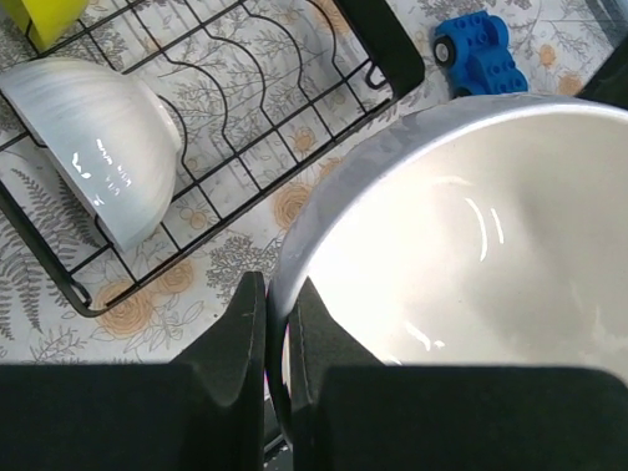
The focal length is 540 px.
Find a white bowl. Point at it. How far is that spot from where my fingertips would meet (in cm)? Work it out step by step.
Where the fingertips would meet: pixel (283, 277), depth: about 14.9 cm
White bowl: pixel (92, 111), depth: about 26.2 cm
Forward = object depth - fingertip depth = 26.2 - 14.9 = 11.3 cm
Right of the fingertips: about -9.5 cm
Down from the fingertips: about -6.7 cm
Total distance = sqrt(forward^2 + right^2 + down^2) = sqrt(11.3^2 + (-9.5)^2 + (-6.7)^2) = 16.2 cm
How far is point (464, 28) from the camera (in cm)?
45.2
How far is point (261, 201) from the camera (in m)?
0.41
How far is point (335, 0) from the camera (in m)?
0.41
